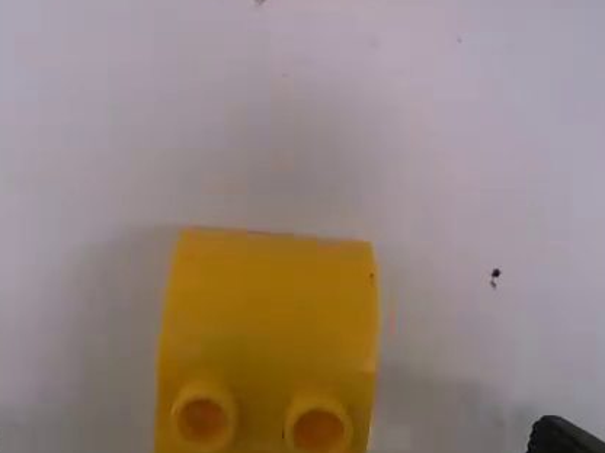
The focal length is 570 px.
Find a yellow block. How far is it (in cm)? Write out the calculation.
Pixel: (271, 317)
Edge pixels: (157, 401), (370, 418)
Size in pixels = √((370 − 157)² + (418 − 401)²) = 214 px
True size ≈ 3.0 cm
Distance from the camera = focal length × true size / size in pixels = 570 × 3.0 / 214 = 8.0 cm
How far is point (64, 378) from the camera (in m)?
0.105
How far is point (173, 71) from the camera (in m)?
0.095
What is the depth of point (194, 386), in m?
0.079
